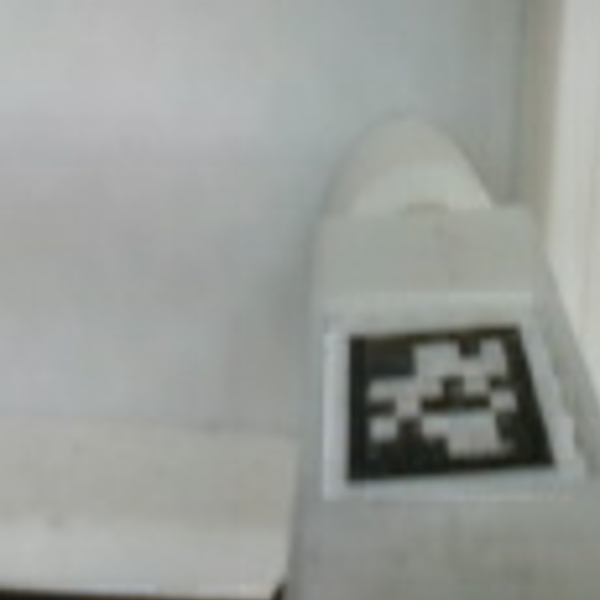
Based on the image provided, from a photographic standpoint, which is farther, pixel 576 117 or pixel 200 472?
pixel 200 472

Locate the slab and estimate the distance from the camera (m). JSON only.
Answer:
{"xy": [138, 138], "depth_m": 0.151}

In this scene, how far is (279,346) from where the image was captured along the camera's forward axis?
15.7 cm

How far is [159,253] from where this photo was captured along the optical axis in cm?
15.4

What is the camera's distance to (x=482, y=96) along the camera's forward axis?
0.485 feet

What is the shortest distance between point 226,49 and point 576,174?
0.06 metres

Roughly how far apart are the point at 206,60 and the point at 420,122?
0.04 metres

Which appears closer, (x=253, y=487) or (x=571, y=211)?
(x=571, y=211)

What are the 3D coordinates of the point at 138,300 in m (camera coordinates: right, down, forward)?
(-0.029, 0.000, 0.156)

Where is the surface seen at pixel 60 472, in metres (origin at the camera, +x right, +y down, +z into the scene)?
(-0.040, 0.016, 0.147)

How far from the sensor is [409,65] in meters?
0.15

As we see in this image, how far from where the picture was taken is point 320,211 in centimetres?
15.2

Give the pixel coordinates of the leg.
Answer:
[451,399]

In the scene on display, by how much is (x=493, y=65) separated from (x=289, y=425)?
5.4 cm

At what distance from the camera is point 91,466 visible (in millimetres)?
148

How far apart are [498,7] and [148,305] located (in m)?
0.07

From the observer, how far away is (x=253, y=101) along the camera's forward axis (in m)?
0.15

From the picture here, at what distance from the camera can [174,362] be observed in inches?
6.20

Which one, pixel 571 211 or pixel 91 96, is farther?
pixel 91 96
